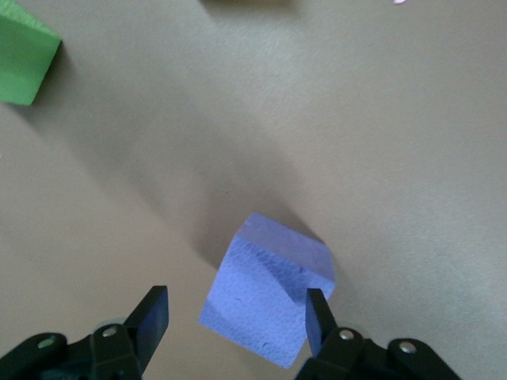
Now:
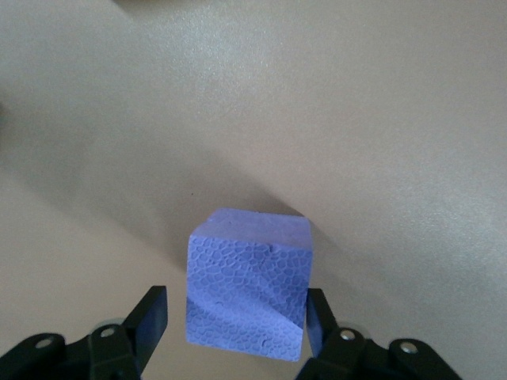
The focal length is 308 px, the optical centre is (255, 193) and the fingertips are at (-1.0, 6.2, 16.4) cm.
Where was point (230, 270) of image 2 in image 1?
[260, 277]
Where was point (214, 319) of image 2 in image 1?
[229, 311]
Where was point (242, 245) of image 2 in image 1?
[277, 259]
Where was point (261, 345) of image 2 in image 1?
[262, 346]
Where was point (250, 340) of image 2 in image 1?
[254, 339]
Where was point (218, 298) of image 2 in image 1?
[239, 296]
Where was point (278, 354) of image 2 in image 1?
[273, 358]
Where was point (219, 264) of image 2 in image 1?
[252, 269]
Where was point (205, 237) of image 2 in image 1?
[247, 242]
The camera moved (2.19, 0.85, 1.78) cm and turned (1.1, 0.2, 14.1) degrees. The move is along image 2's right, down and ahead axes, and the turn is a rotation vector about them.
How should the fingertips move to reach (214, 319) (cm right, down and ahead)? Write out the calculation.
Match in image 1: (229, 311)
Lens distortion: small
Corrected for the turn = (229, 311) rotated by (-1.1, -0.2, -14.1) degrees = (258, 321)
Parallax in x = 258 - 214 = 44 px
Pixels from centre = 258 - 255 = 3 px
Depth = (focal length * move right - pixels from centre * move ahead) / parallax = (308 * 2.19 - 3 * 1.78) / 44 = (674.52 - 5.34) / 44 = 669.18 / 44 = 15.2 cm
Right of the camera = (x - centre x) * depth / focal length = (214 - 255) * 15.2 / 308 = -2.0 cm
Down from the camera = (y - centre y) * depth / focal length = (319 - 193) * 15.2 / 308 = 6.2 cm
Offset = (right, down, depth) - fingertips = (-2.0, 6.2, 15.2) - (-1.0, 6.2, 16.4) = (-1.0, 0.0, -1.2) cm
Between the fingers? yes
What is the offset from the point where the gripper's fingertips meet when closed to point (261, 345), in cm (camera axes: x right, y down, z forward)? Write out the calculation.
Match in image 1: (262, 346)
Lens distortion: small
Corrected for the turn = (262, 346) rotated by (-1.1, -0.2, -14.1) degrees = (299, 347)
Parallax in x = 299 - 261 = 38 px
Pixels from centre = 299 - 255 = 44 px
Depth = (focal length * move right - pixels from centre * move ahead) / parallax = (308 * 2.19 - 44 * 1.78) / 38 = (674.52 - 78.32) / 38 = 596.2 / 38 = 15.7 cm
Right of the camera = (x - centre x) * depth / focal length = (261 - 255) * 15.7 / 308 = 0.3 cm
Down from the camera = (y - centre y) * depth / focal length = (345 - 193) * 15.7 / 308 = 7.7 cm
Offset = (right, down, depth) - fingertips = (0.3, 7.7, 15.7) - (-1.0, 6.2, 16.4) = (1.3, 1.5, -0.7) cm
Between the fingers? maybe
